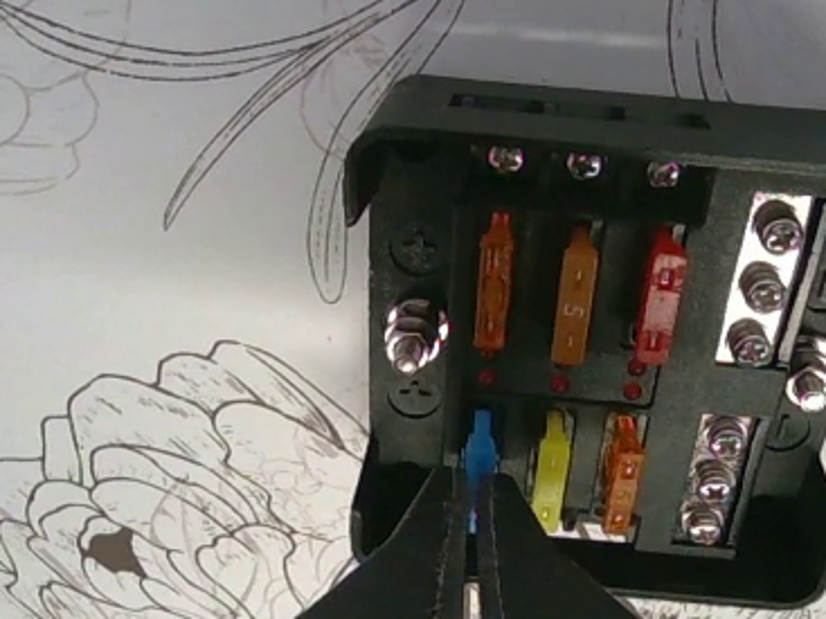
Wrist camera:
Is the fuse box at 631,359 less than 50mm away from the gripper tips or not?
yes
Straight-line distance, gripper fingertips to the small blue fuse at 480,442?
The small blue fuse at 480,442 is 10mm away.
